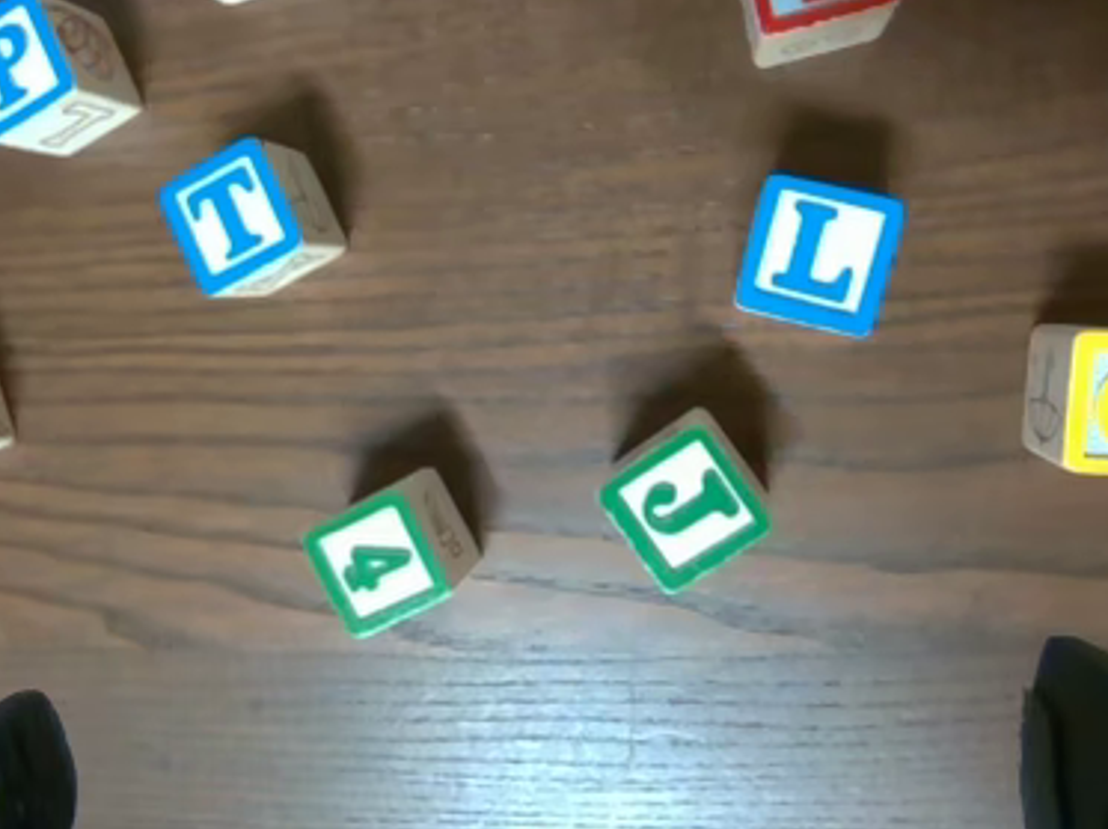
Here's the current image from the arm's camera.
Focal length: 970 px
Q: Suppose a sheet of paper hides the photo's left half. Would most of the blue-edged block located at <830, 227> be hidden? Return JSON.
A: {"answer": "no"}
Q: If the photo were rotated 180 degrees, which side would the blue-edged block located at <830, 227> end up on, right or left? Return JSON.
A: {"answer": "left"}
